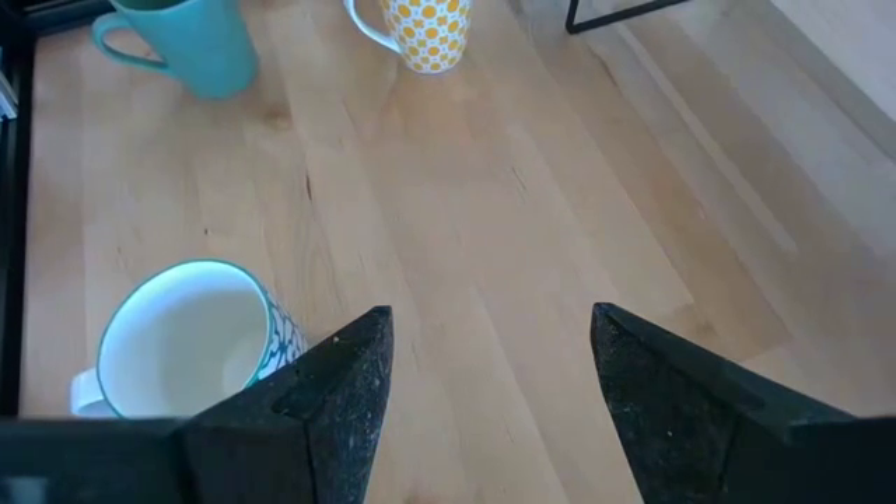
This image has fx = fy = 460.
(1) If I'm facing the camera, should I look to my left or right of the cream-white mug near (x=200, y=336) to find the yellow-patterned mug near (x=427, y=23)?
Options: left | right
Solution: left
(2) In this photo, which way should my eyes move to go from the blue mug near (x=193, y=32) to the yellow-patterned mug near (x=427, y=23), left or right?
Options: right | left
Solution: right
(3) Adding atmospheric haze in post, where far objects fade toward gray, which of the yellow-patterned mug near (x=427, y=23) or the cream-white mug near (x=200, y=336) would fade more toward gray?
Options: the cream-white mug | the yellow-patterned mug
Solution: the yellow-patterned mug
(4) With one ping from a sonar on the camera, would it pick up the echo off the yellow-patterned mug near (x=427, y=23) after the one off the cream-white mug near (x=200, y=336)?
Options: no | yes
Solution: yes
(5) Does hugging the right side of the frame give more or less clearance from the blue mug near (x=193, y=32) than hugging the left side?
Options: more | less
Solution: more
